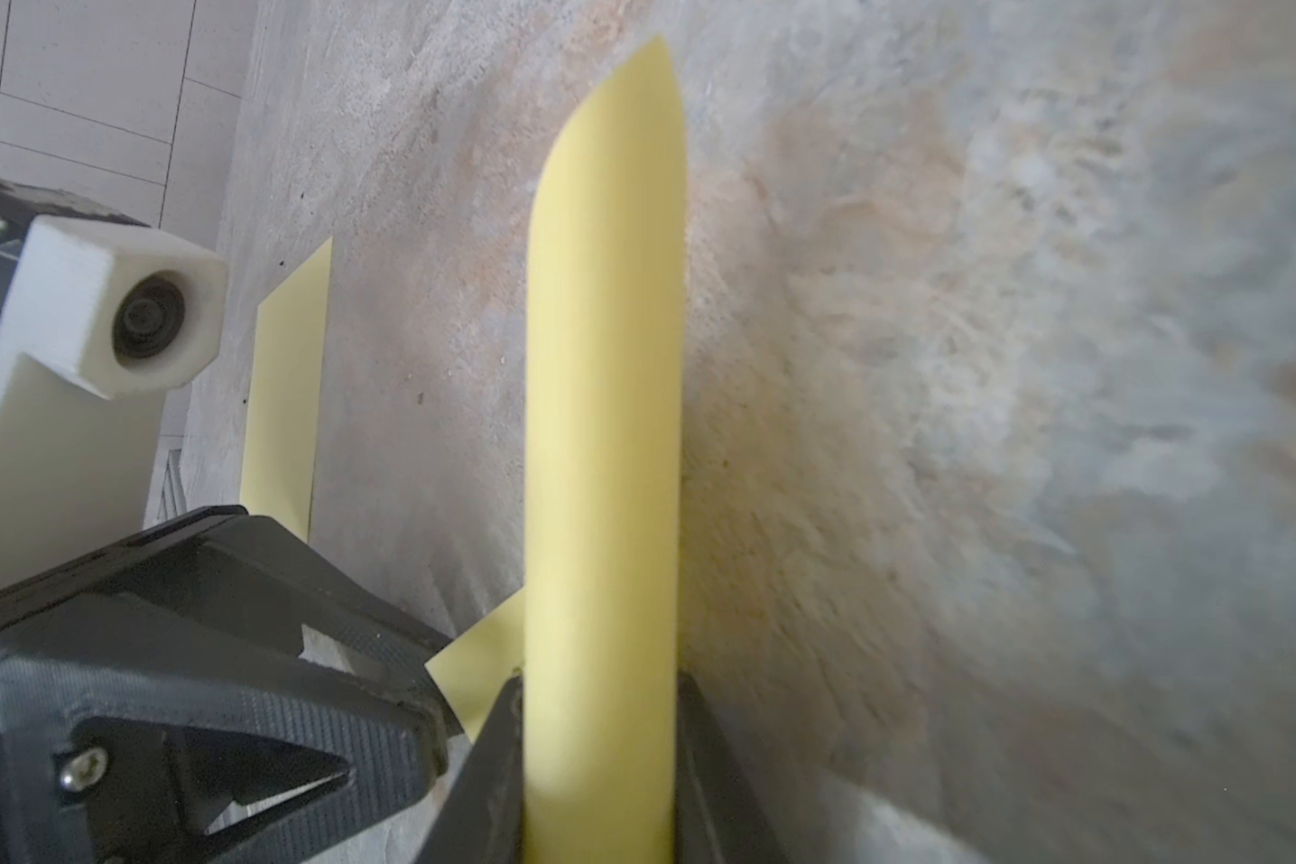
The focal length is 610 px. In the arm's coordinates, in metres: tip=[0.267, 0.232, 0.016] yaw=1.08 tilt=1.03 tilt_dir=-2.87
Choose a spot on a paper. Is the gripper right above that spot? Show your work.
Paper: pixel (283, 399)
Going straight down, the gripper lands at: (651, 687)
Error right in the image ≈ -0.253 m
Error up in the image ≈ 0.070 m
Image right, in the arm's axes = (cos(yaw), sin(yaw)) = (cos(1.08), sin(1.08)) = (0.471, 0.882)
Image up, in the arm's axes = (-sin(yaw), cos(yaw)) = (-0.882, 0.471)
Move = error right · image right + error up · image up = -0.253 · (0.471, 0.882) + 0.070 · (-0.882, 0.471) = (-0.181, -0.190) m
Goal = tip + move = (0.267, 0.232) + (-0.181, -0.190) = (0.086, 0.042) m
Distance to move = √((-0.181)² + (-0.190)²) = 0.262 m
Lined up (within 0.02 m)? 0.262 ≥ 0.02, so no
